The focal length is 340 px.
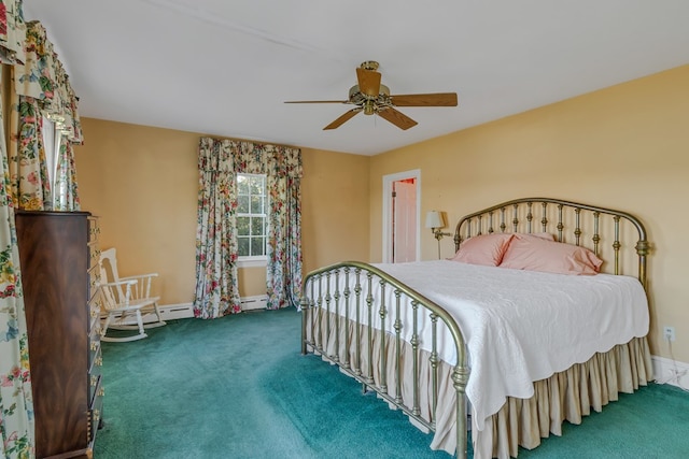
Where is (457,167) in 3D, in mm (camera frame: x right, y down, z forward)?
(1473, -817, 4441)

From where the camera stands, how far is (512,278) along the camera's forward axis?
263 centimetres

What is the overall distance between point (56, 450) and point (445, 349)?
6.52 ft

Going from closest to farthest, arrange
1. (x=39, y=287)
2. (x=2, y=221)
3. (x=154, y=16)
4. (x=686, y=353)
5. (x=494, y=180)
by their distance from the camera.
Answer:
(x=2, y=221) → (x=39, y=287) → (x=154, y=16) → (x=686, y=353) → (x=494, y=180)

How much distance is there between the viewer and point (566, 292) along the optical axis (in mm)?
2174

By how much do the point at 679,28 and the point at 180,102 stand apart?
3.97m

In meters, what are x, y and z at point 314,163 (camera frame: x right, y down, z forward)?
(-0.48, -1.06, 5.46)

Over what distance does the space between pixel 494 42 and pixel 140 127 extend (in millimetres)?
4017

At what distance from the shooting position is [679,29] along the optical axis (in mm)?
2150

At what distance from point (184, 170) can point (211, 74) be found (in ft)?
6.73

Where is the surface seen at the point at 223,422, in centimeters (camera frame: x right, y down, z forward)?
(-76, 122, 214)

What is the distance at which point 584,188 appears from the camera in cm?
321

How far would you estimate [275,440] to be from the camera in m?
1.96

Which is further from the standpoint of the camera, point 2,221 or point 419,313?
point 419,313

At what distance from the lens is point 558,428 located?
197 centimetres

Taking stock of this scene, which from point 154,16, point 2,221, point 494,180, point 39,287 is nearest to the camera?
point 2,221

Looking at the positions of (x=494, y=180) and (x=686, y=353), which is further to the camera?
(x=494, y=180)

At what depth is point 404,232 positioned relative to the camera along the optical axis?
5.91 m

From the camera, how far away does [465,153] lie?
4.32m

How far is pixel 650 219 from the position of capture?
2.79m

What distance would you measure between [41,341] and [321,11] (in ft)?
7.38

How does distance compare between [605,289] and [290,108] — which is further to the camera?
[290,108]

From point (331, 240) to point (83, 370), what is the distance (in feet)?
13.6
